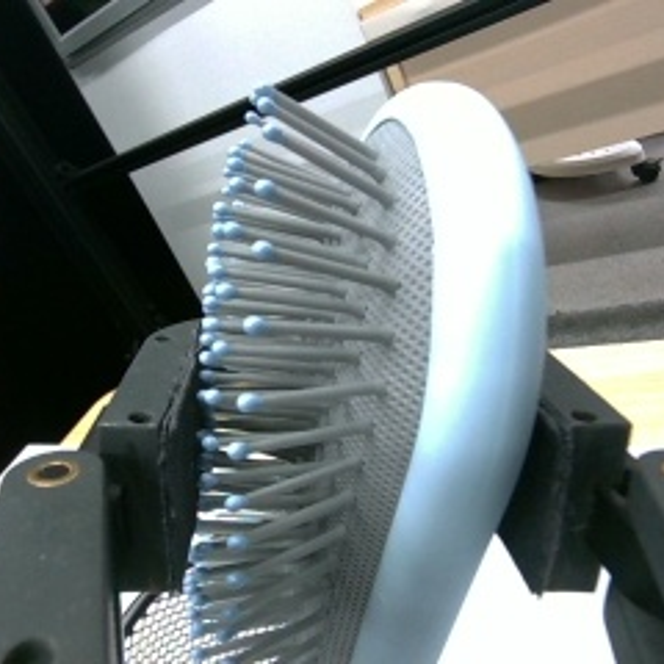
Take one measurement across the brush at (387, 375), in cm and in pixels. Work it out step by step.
Actual size ~ 4.5 cm
Edges: (204, 365), (538, 384)
Size in the image = sqrt((538 - 204)**2 + (384 - 365)**2) = 335 px
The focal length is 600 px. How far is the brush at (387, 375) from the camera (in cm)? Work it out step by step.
Distance from the camera = focal length * actual size / size in the image = 600 * 4.5 / 335 = 8.1 cm
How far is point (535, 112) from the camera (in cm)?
117.5
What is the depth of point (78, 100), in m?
1.265
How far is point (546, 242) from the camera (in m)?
1.575
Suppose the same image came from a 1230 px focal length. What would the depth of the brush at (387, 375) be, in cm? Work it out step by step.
Distance from the camera = focal length * actual size / size in the image = 1230 * 4.5 / 335 = 16.5 cm
